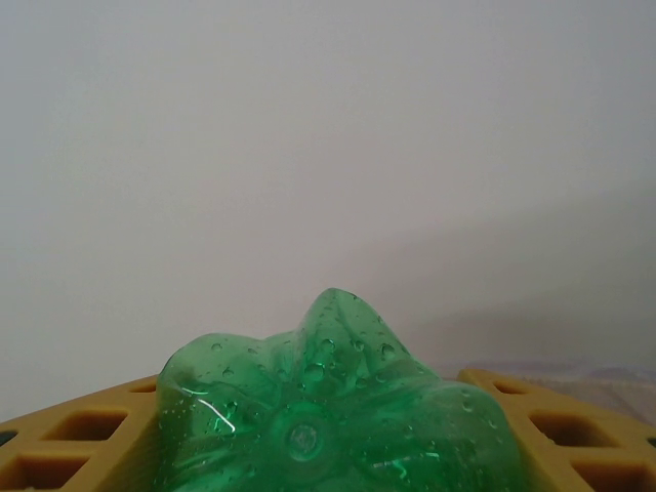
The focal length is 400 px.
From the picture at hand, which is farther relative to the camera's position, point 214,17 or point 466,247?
point 466,247

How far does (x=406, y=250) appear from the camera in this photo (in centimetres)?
37.9

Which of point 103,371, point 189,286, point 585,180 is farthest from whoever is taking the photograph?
point 103,371

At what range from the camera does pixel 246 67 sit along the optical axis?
1.047 feet

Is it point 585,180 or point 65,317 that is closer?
point 585,180

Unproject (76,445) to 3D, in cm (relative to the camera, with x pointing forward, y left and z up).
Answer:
(6.1, 3.8, -3.1)

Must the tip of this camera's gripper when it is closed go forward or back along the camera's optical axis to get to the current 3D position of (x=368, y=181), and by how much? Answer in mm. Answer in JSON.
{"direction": "forward", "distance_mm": 258}

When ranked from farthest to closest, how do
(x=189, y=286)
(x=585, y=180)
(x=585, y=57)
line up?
(x=189, y=286), (x=585, y=180), (x=585, y=57)

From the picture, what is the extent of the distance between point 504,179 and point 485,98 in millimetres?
70

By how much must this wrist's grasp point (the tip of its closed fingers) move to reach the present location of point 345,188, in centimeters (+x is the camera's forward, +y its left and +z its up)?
(26.3, -1.7, 8.3)

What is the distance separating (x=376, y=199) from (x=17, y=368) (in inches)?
19.76

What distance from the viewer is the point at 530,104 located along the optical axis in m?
0.310

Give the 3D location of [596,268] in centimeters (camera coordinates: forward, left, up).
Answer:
(36.8, -24.9, -2.3)

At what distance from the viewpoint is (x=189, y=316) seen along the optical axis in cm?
44.2

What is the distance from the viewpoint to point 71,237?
0.409 metres

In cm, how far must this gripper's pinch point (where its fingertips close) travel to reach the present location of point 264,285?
32.6

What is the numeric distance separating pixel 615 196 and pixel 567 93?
101 mm

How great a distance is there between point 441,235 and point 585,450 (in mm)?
318

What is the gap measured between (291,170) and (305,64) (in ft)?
0.286

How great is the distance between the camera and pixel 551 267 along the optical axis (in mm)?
372

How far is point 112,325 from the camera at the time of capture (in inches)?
18.07

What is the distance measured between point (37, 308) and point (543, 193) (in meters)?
0.541

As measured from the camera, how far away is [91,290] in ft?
1.437

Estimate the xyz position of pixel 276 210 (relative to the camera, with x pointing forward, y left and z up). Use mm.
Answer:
(373, 46, 30)

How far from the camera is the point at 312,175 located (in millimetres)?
354

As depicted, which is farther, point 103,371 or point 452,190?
point 103,371

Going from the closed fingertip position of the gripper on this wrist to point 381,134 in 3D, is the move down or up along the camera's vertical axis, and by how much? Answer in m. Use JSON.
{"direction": "up", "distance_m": 0.123}
